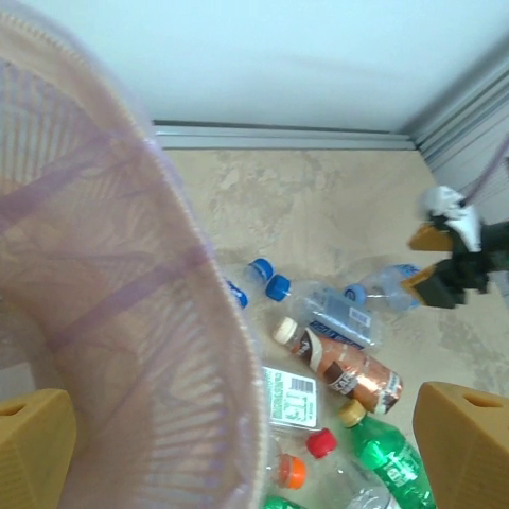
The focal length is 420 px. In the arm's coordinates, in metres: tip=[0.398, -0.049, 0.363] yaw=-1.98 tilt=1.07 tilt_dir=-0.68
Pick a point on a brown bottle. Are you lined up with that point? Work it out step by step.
Brown bottle: at (347, 366)
Spot straight below the gripper: (68, 476)
Offset right in the picture: about 0.283 m
Offset up in the picture: about 0.121 m
Picture right, in the arm's axes = (cos(yaw), sin(yaw)) = (cos(-1.98), sin(-1.98)) = (-0.398, -0.917)
Picture up, in the arm's axes = (-sin(yaw), cos(yaw)) = (0.917, -0.398)
Move = offset right * picture right + offset up * picture up = 0.283 * (-0.398, -0.917) + 0.121 * (0.917, -0.398) = (-0.002, -0.308) m
New position = tip + move = (0.398, -0.049) + (-0.002, -0.308) = (0.396, -0.357) m
Length of the move = sqrt((-0.002)^2 + (-0.308)^2) = 0.308 m
Lined up (within 0.02 m)? 0.308 >= 0.02, so no
